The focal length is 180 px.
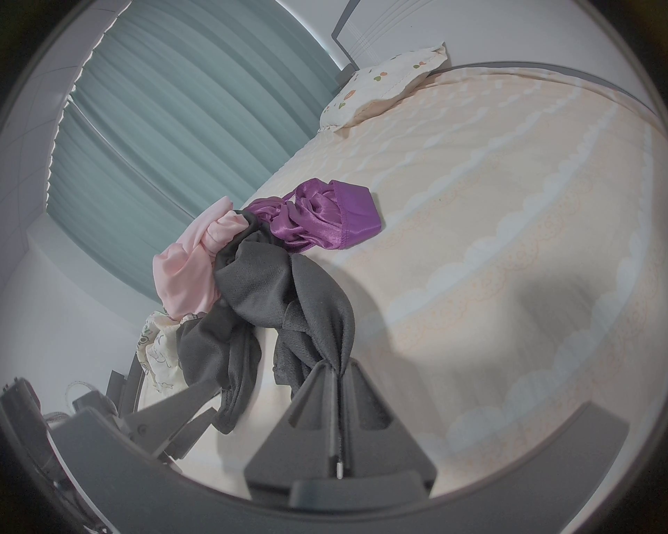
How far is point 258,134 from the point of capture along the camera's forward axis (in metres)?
1.106

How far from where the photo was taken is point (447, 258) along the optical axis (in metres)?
0.106

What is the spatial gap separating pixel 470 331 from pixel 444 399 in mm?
37

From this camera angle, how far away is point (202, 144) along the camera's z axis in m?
1.028

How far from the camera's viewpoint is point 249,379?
0.468ft

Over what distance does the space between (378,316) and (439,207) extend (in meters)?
0.101

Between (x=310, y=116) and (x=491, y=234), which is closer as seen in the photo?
(x=491, y=234)

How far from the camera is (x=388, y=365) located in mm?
95

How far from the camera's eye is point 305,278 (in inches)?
4.94

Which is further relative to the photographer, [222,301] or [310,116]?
[310,116]

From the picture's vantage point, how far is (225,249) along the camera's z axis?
0.574 ft

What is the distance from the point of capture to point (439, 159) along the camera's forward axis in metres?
0.159

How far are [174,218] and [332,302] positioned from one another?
1.997 meters

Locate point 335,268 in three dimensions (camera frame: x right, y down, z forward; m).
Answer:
(0.003, 0.001, 0.170)

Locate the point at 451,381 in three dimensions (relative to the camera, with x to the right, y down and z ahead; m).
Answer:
(0.058, 0.056, 0.070)

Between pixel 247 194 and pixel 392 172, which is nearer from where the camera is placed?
pixel 392 172

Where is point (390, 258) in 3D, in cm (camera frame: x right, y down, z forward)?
(4.5, -0.7, 13.7)

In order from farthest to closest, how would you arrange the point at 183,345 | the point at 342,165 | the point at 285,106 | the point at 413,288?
the point at 285,106 → the point at 342,165 → the point at 183,345 → the point at 413,288

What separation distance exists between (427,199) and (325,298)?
0.123m

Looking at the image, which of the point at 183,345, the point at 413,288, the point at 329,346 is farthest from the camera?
the point at 183,345

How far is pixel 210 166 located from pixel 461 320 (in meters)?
1.728

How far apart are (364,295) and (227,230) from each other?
0.155m

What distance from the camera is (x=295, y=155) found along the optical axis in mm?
890
